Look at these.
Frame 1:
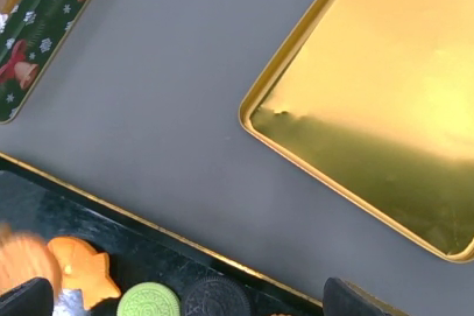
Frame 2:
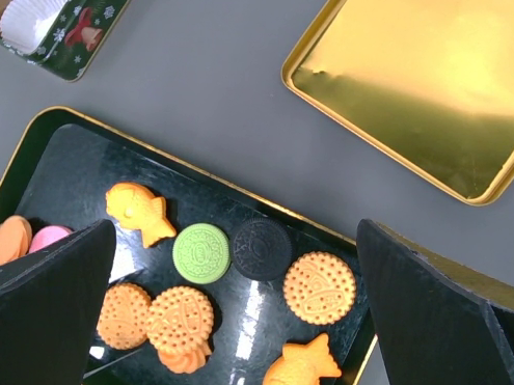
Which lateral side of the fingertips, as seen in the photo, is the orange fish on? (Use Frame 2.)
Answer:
Left.
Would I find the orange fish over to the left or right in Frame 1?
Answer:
Left.
